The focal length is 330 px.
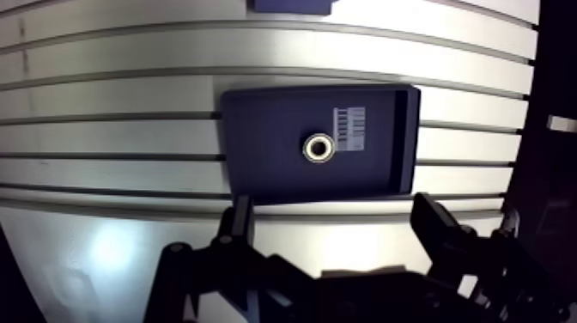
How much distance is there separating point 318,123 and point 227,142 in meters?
0.099

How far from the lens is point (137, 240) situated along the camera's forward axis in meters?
0.404

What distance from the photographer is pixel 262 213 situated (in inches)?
16.13

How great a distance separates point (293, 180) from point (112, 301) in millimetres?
355

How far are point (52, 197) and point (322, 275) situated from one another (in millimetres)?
401

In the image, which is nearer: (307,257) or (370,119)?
(370,119)

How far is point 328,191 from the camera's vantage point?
15.17 inches

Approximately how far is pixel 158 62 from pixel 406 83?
27.8 centimetres

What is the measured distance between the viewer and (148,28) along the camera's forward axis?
0.320m

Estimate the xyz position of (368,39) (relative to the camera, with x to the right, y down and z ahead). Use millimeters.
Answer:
(100, -135, 328)

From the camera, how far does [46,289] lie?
448 mm

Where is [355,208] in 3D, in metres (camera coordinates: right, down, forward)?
(0.100, 0.055, 0.407)

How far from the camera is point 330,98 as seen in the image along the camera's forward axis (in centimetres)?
34.5

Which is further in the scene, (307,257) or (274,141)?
(307,257)

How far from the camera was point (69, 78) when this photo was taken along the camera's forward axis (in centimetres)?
33.5

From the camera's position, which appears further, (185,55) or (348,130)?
(348,130)

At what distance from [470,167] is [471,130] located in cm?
5.2

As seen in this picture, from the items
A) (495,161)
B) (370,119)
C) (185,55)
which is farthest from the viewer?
(495,161)

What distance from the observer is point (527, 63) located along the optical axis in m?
0.341

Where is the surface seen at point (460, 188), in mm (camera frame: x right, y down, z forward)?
(254, 33, 402)

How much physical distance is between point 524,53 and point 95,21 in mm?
534

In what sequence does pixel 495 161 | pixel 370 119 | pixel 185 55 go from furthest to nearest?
pixel 495 161 > pixel 370 119 > pixel 185 55

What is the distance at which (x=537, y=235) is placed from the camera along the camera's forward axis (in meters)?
1.631
